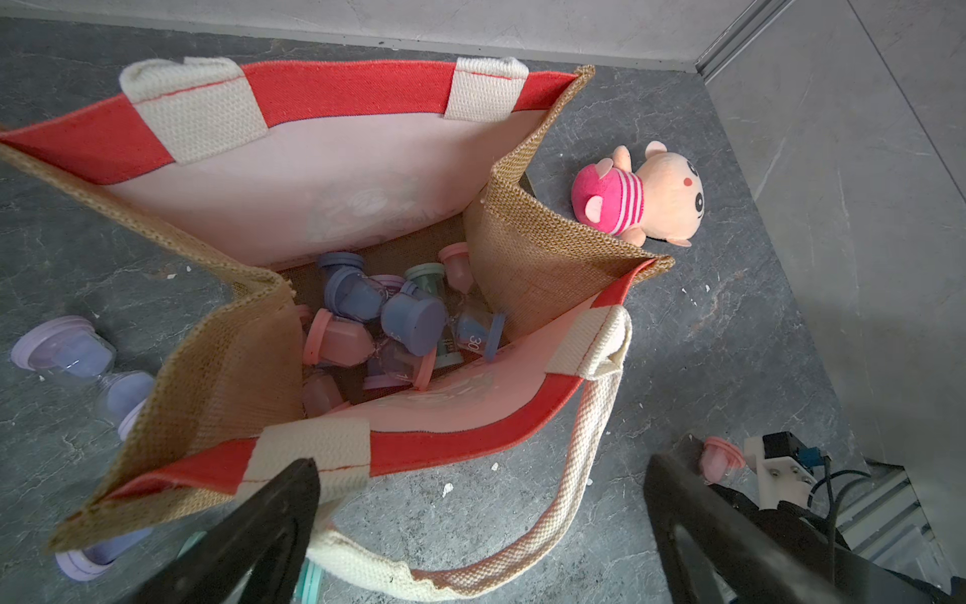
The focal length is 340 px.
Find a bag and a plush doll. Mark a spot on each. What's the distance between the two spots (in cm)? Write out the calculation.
Bag: pixel (263, 164), depth ≈ 16.9 cm
Plush doll: pixel (645, 204), depth ≈ 42.8 cm
Difference in the image plane ≈ 32.0 cm
Depth difference = 42.8 - 16.9 = 25.9 cm
Total distance = √(difference in the image plane² + depth difference²) = √(32.0² + 25.9²) = 41.2 cm
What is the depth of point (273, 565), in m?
0.081
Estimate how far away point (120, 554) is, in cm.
25.7
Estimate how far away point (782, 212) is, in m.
0.591
